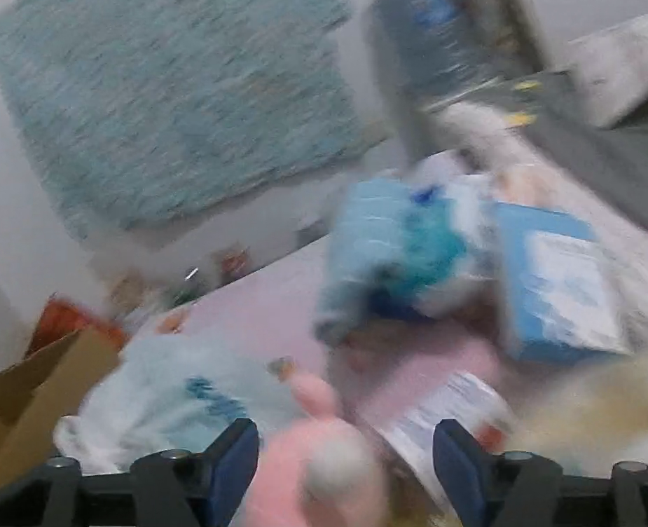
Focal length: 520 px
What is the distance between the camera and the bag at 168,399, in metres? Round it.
The depth is 0.33 m.
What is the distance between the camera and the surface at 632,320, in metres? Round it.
The depth is 0.23 m.
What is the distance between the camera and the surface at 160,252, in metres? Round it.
The depth is 1.97 m.
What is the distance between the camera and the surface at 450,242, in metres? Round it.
The depth is 0.31 m.
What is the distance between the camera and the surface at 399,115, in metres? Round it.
The depth is 1.76 m.
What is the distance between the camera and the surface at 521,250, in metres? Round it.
The depth is 0.29 m.
